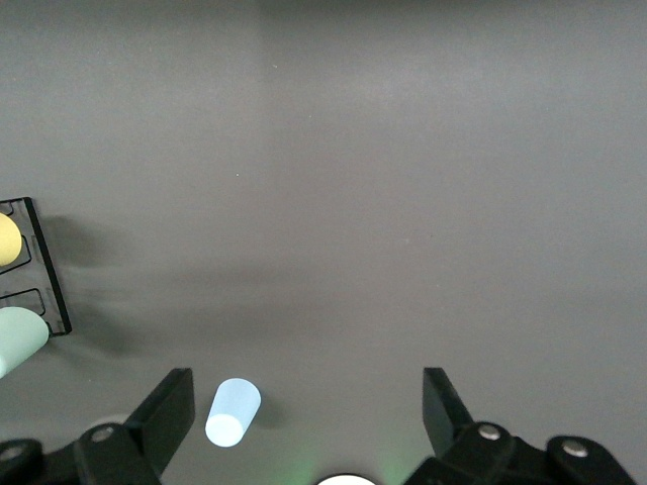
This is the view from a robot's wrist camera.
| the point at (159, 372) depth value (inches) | 25.8 |
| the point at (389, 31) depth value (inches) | 20.3 |
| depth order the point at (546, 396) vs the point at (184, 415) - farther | point at (546, 396) |
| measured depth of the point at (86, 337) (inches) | 25.4 |
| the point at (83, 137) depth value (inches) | 22.3 |
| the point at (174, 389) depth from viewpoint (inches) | 5.2 |
